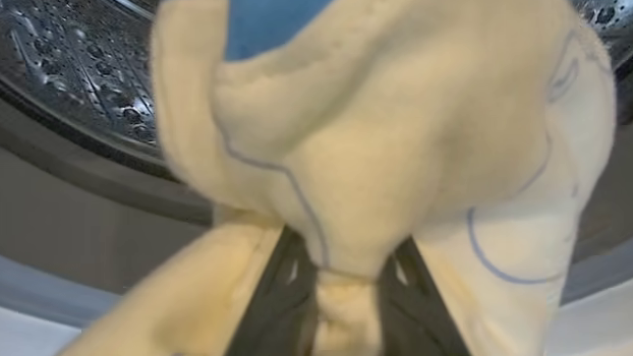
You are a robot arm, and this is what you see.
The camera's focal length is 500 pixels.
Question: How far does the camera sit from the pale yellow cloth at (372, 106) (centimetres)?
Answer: 7 centimetres

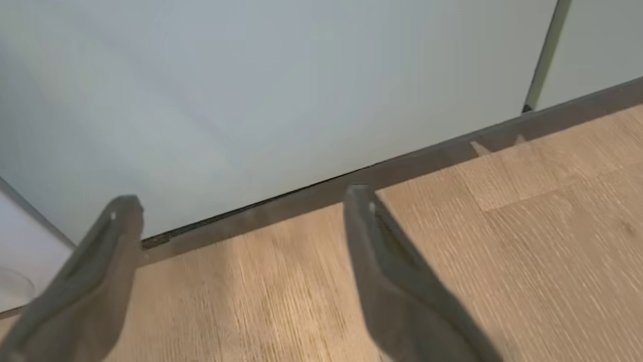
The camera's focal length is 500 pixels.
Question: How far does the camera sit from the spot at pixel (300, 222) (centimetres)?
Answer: 53 centimetres

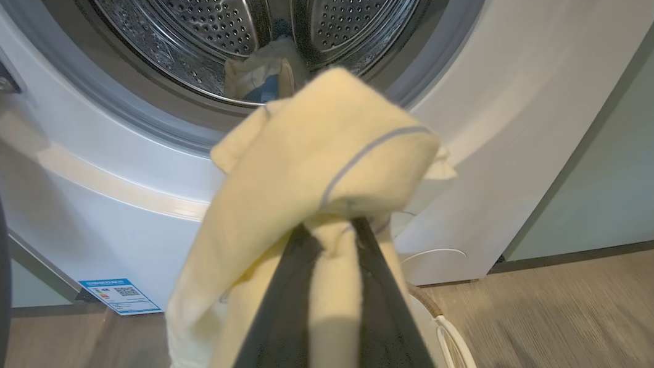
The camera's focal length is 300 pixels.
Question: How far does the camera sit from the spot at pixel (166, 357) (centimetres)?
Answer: 48 centimetres

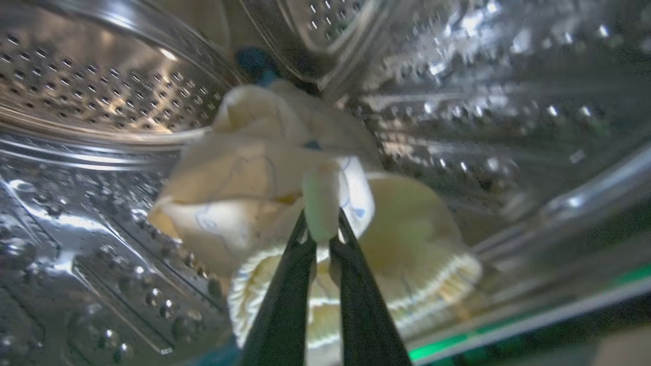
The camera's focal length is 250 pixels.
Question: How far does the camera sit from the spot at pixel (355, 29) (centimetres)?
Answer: 26 centimetres

